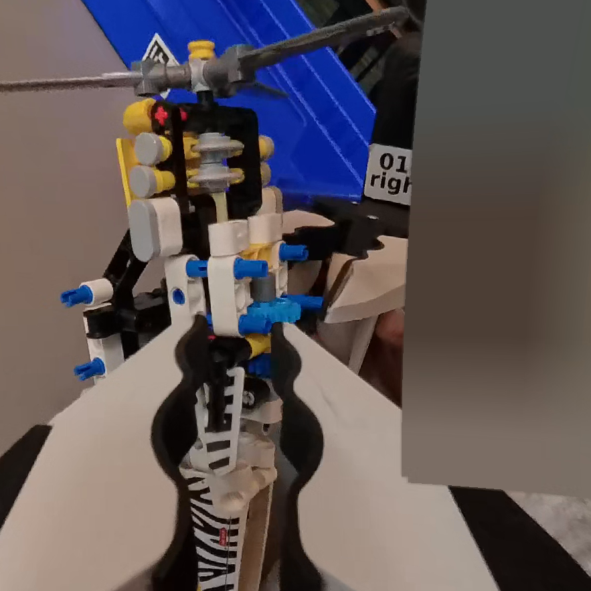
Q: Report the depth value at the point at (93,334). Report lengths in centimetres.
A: 15.6cm
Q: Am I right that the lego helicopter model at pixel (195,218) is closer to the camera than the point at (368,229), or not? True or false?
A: true
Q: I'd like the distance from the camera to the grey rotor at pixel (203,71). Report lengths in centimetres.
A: 15.3cm
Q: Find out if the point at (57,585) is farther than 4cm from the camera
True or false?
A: true
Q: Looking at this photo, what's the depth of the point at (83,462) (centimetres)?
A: 8.1cm
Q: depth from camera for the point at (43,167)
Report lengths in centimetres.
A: 33.2cm
